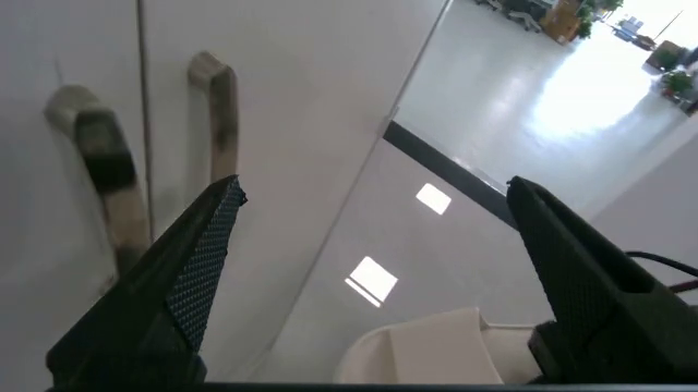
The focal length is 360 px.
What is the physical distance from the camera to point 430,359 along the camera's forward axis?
26.1cm

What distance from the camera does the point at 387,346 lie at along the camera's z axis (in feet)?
0.908

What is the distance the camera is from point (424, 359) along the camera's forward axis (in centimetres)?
26.1
